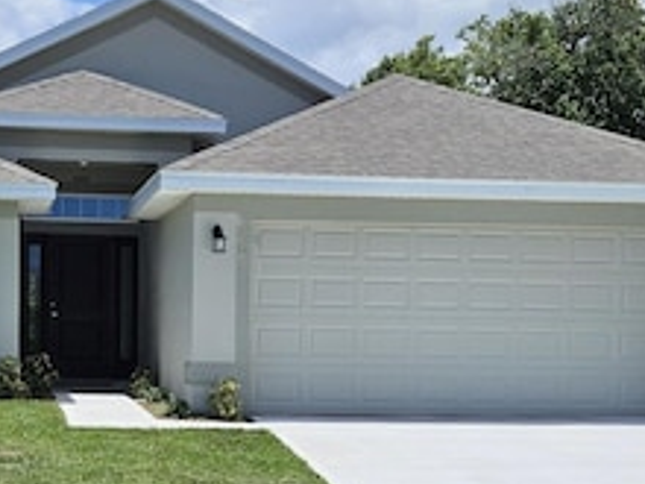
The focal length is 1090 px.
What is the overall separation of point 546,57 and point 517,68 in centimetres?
81

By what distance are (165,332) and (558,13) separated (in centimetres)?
2334

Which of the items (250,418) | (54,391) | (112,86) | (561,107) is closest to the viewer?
(250,418)

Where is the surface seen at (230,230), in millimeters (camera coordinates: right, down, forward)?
(-981, -125, 11620)

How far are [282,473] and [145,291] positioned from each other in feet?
26.2

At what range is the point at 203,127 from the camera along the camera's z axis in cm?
1551

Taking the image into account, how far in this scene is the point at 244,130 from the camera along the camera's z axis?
18.4 metres

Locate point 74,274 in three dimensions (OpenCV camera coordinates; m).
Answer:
(-3.64, 0.47, 15.85)

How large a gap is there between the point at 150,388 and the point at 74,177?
4177mm

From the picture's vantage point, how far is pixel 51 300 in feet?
51.6

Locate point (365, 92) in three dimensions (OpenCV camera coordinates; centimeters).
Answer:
(51, -193, 1460)

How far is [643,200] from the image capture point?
1258cm

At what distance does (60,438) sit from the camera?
9434 millimetres

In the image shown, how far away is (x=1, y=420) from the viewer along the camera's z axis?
10474 millimetres

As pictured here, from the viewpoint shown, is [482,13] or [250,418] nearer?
[250,418]

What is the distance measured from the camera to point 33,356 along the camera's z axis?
575 inches

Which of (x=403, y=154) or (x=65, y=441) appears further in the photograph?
(x=403, y=154)

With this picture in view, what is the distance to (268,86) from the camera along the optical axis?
729 inches

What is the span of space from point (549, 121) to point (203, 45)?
6.35 metres

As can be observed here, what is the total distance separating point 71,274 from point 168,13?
4.93m

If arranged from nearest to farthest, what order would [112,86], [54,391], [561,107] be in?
1. [54,391]
2. [112,86]
3. [561,107]

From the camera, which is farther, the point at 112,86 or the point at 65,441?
the point at 112,86

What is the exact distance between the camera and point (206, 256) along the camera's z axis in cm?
1157
